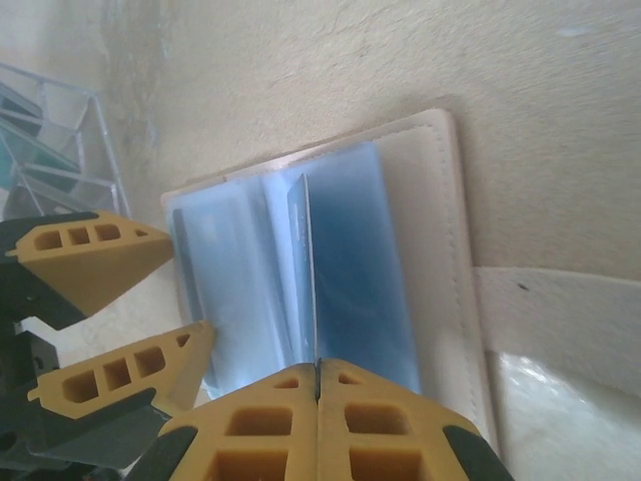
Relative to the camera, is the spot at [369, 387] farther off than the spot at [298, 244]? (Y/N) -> N.
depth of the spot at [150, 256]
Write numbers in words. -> Nineteen centimetres.
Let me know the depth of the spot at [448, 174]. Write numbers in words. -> Ten centimetres.
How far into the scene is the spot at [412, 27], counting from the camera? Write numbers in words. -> Ten centimetres.
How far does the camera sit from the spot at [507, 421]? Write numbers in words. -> Ten centimetres.
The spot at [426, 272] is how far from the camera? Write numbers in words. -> Eleven centimetres.
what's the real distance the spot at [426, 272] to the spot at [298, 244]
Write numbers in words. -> Four centimetres.
